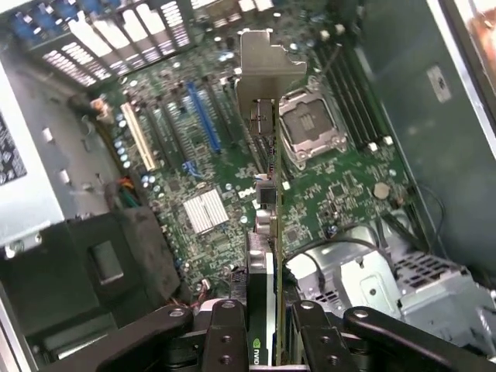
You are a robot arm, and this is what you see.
Q: Depth reading at the motherboard near column 341, row 186 in inches? Number only.
A: 14.9
Q: Which of these is closer to the viewer: point column 251, row 303 or point column 338, row 128?
A: point column 251, row 303
Q: is the camera less than 7 inches away from point column 404, row 311
Return a boolean.
A: False
Q: Find the distance between point column 494, row 214 and the camera. Use inches. Number only.
A: 10.3
Q: From the camera's point of view, is point column 399, row 307 or point column 355, row 143 farther away?
A: point column 355, row 143
